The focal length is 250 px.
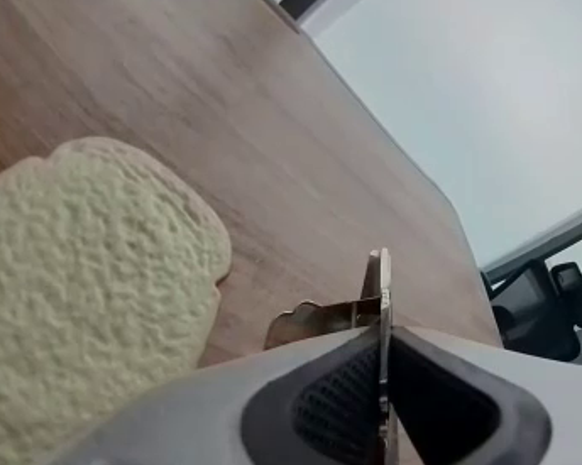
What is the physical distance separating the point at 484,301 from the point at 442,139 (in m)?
0.692

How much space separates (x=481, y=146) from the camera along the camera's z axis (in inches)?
30.94

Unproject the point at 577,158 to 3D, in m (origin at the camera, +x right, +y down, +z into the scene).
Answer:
(1.258, -0.318, 0.634)

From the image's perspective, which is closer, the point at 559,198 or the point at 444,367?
the point at 444,367

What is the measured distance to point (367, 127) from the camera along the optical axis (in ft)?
1.436

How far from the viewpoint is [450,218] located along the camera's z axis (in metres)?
0.552

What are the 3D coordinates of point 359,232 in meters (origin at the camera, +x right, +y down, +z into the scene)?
(0.068, 0.001, 0.251)

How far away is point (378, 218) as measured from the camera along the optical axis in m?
0.291

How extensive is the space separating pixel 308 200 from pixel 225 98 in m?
0.115

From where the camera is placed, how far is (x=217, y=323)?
13.4 cm

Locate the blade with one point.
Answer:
(381, 323)

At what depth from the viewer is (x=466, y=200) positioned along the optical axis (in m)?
0.983

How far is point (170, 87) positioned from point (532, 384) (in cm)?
25.0

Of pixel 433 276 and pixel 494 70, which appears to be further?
pixel 494 70

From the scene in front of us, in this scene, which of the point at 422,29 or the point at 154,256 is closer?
the point at 154,256

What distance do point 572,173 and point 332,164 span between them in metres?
1.323

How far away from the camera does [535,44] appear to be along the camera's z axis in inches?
17.78

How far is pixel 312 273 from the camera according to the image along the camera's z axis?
188mm
